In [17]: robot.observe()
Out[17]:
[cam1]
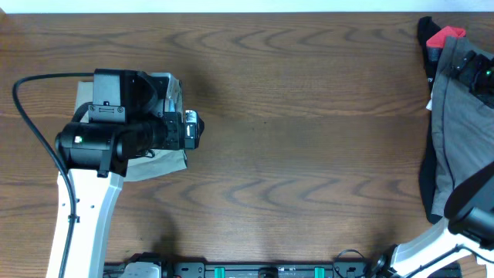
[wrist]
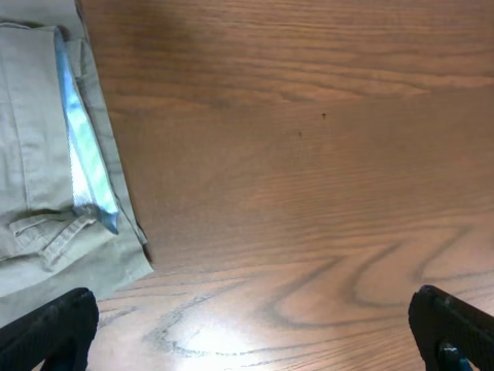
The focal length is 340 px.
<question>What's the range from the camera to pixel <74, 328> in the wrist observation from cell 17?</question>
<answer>about 8.5 cm</answer>
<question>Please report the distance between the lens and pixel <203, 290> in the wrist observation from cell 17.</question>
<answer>about 33.4 cm</answer>
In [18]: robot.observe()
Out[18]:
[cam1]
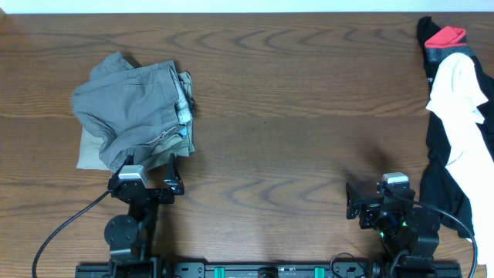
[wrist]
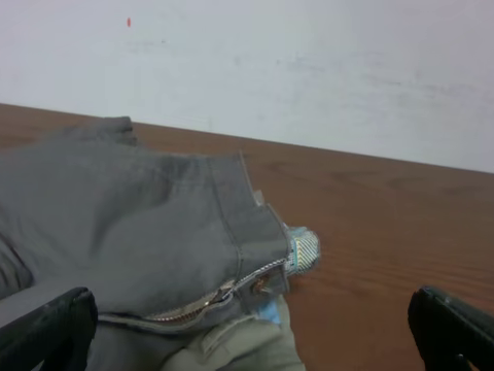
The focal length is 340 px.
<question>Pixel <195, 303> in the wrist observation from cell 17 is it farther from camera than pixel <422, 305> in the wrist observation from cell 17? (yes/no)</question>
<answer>yes</answer>
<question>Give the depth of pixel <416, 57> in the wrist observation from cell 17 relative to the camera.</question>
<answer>about 42.4 cm</answer>
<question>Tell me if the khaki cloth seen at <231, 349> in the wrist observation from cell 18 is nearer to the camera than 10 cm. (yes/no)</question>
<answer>no</answer>
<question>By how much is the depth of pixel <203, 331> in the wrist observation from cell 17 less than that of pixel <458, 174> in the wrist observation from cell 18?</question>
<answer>28.9 cm</answer>
